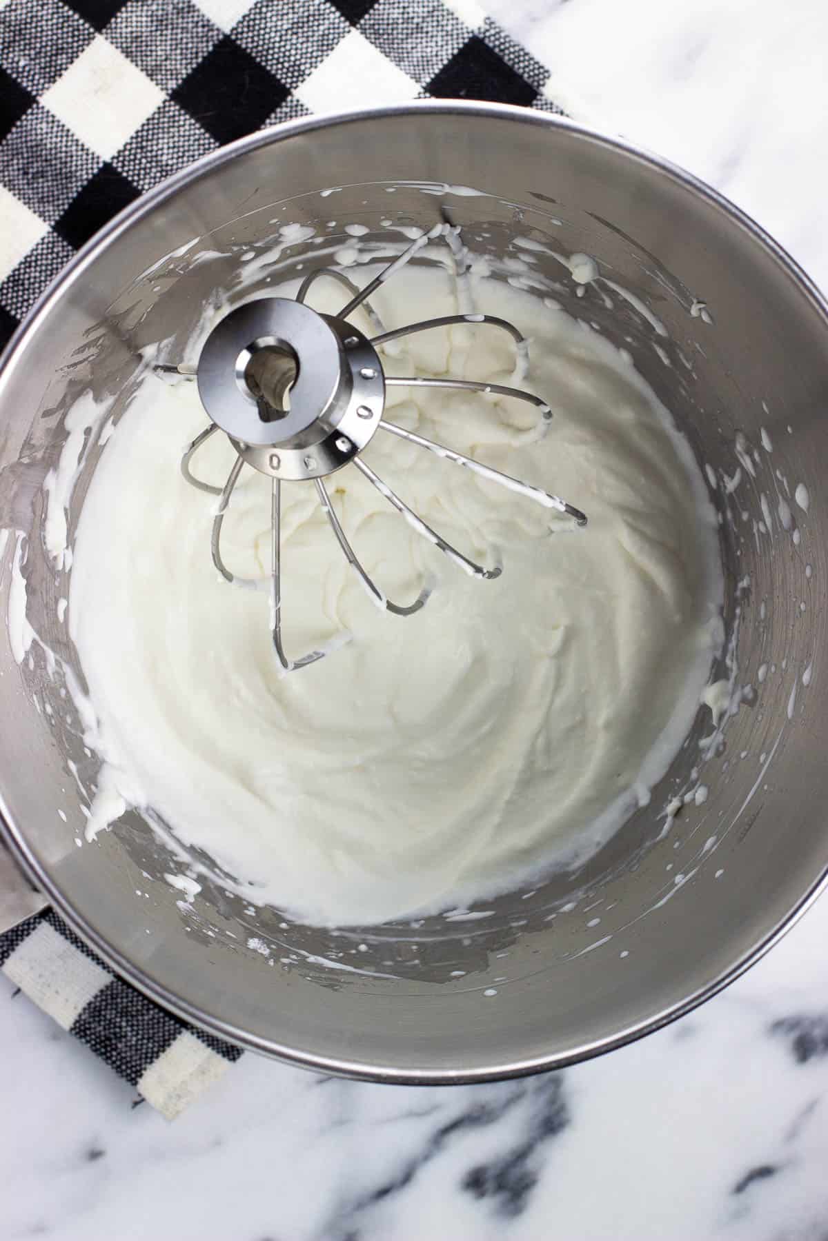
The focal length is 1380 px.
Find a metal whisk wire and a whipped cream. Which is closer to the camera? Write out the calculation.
Metal whisk wire: pixel (360, 434), depth ~ 30.9 cm
Whipped cream: pixel (435, 684), depth ~ 37.7 cm
Compare the depths: 30.9 < 37.7
Closer: metal whisk wire
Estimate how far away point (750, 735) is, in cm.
34.7
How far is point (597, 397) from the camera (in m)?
0.368
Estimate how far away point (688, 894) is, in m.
0.340
